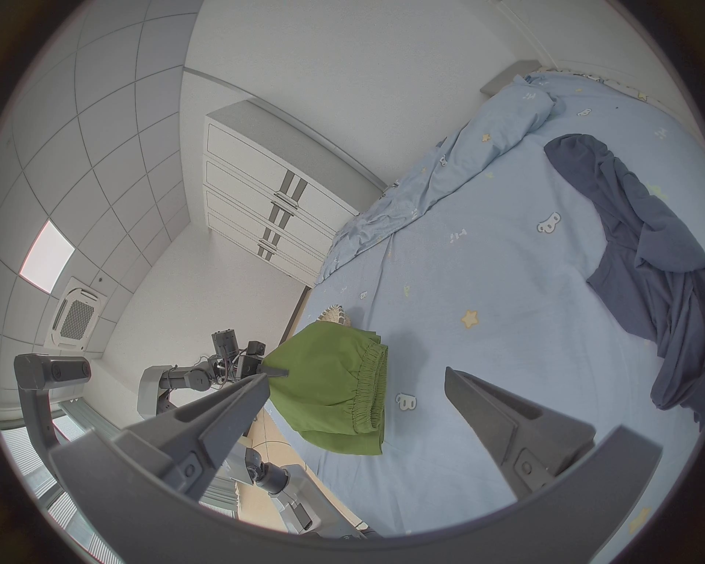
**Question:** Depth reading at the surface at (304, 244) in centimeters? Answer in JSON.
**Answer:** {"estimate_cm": 198}

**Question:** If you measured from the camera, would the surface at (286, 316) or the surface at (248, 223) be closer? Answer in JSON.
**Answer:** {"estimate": "surface at (248, 223)"}

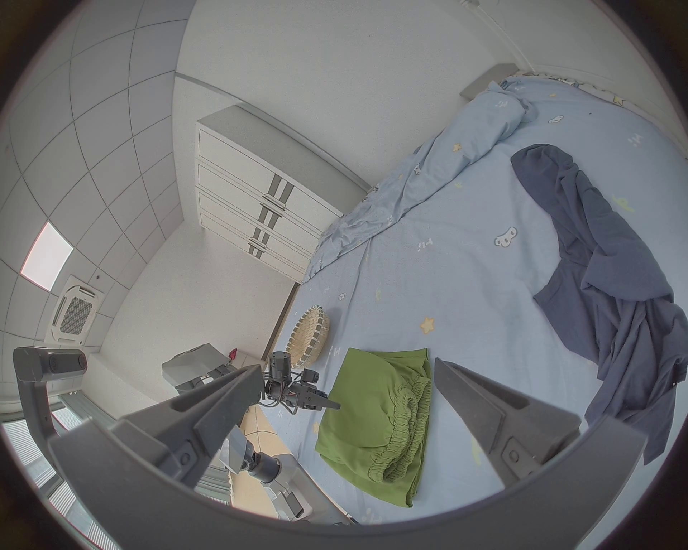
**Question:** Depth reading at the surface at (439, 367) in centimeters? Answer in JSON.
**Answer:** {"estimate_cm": 8}

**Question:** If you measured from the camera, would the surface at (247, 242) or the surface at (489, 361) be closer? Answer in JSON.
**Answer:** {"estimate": "surface at (489, 361)"}

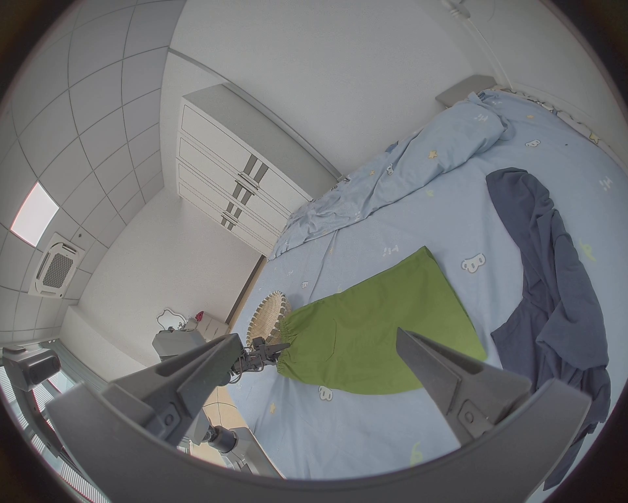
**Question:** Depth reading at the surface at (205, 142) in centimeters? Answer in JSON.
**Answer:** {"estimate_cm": 123}

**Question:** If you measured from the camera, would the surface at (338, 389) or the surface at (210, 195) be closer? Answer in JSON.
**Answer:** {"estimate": "surface at (338, 389)"}

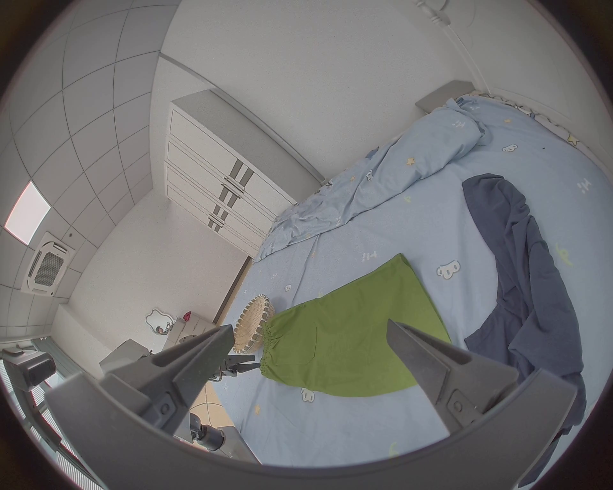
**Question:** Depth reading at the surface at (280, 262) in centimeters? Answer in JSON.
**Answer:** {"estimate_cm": 99}

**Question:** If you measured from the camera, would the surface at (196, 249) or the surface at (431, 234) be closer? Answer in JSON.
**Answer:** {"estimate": "surface at (431, 234)"}

